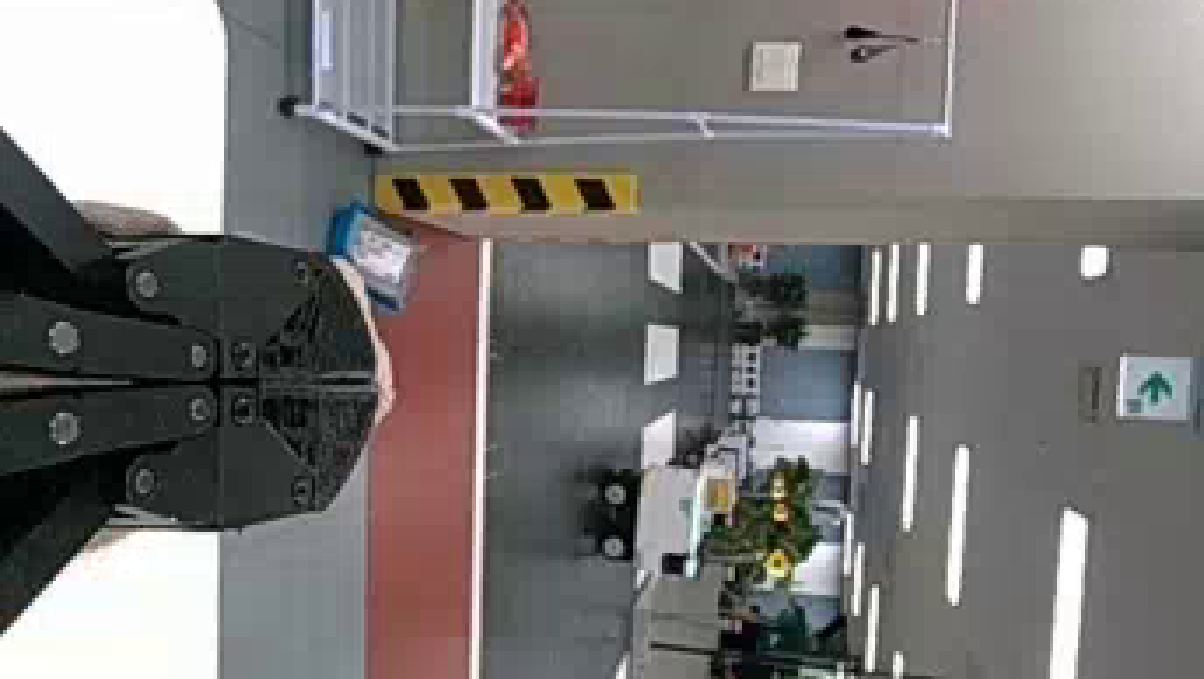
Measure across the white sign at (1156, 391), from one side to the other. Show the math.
True size ≈ 21.1 cm
Edges: (1156, 358), (1156, 418)
Size in pixels = 418 - 358 = 60 px
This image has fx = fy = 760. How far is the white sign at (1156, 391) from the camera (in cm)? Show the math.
Distance = focal length × true size / size in pixels = 760 × 21.1 / 60 = 267.3 cm
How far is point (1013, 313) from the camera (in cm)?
498.7
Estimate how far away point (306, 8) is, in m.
1.901
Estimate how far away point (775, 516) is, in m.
9.699
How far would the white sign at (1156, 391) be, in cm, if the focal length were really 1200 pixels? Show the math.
Distance = focal length × true size / size in pixels = 1200 × 21.1 / 60 = 422.0 cm
